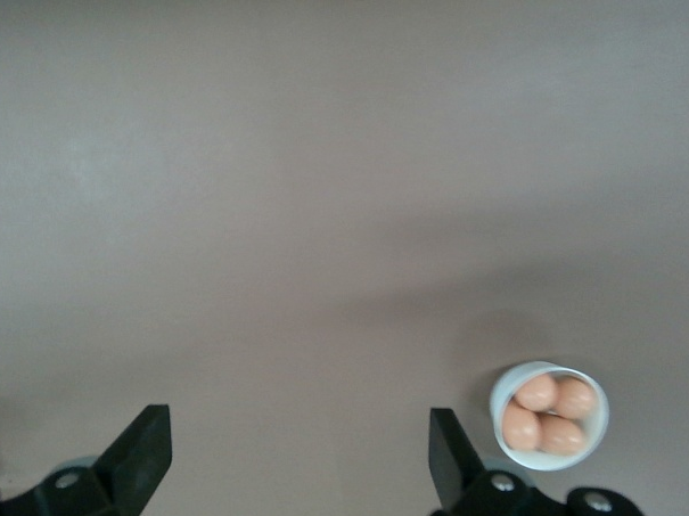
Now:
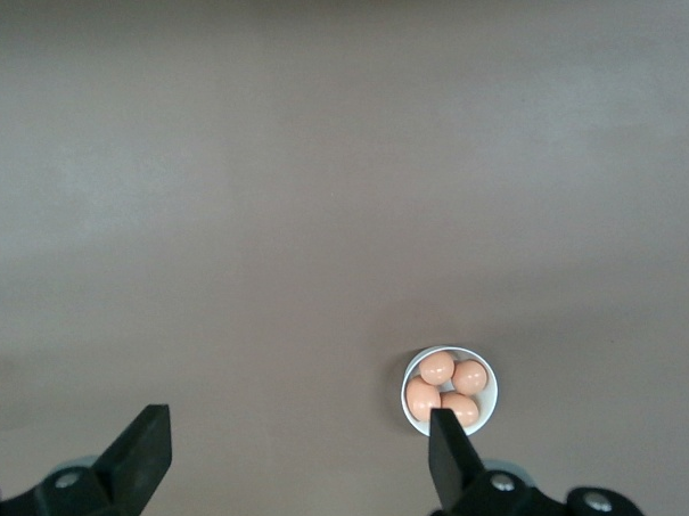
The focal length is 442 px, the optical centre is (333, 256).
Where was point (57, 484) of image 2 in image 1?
on the gripper
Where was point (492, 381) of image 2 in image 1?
[601, 402]
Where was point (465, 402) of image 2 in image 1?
[567, 427]
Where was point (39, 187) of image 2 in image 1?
[46, 195]
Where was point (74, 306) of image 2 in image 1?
[100, 337]
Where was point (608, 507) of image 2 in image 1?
on the gripper
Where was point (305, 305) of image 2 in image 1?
[377, 323]
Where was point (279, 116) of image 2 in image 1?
[341, 96]
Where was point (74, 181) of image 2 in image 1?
[89, 186]
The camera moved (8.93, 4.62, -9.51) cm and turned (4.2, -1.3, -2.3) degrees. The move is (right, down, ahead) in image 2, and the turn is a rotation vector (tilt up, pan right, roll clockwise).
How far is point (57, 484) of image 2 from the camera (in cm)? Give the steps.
Same point in image 1: it moves with the camera, so can't triangulate
Depth ≈ 10.2 cm
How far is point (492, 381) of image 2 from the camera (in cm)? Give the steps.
Same point in image 1: (601, 402)
Lens distortion: small
With the camera's turn undone = (601, 402) rotated by (-4.2, 1.3, 2.3) degrees = (616, 453)
Disparity in x = 616 - 492 = 124 px
Pixels from centre = 616 - 333 = 283 px
Depth = (focal length × move right - pixels from centre × move ahead) / disparity = (442 × 8.93 - 283 × (-9.51)) / 124 = (3947.06 - (-2691.33)) / 124 = 6638.39 / 124 = 53.5 cm
